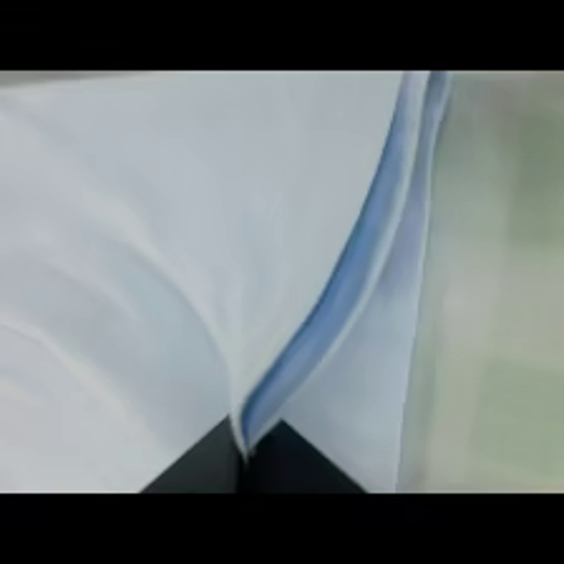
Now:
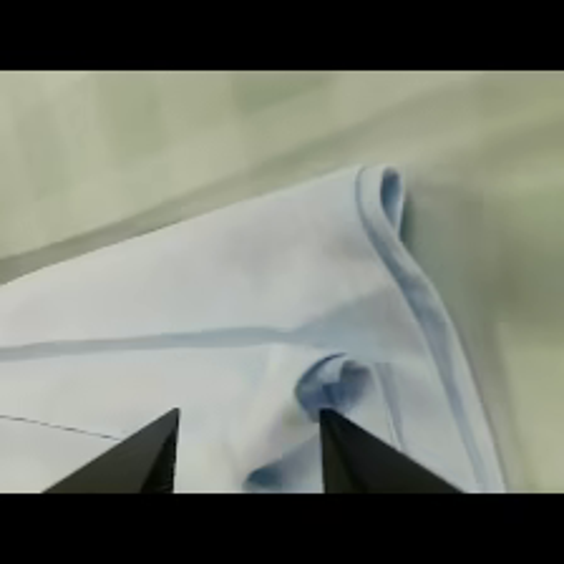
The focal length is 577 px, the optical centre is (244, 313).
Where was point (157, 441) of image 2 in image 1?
on the gripper
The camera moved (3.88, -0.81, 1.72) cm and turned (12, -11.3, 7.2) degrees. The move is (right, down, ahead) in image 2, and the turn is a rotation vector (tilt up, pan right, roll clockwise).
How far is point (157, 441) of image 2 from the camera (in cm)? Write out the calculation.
Match in image 1: it moves with the camera, so can't triangulate
Estimated depth ≈ 16.2 cm
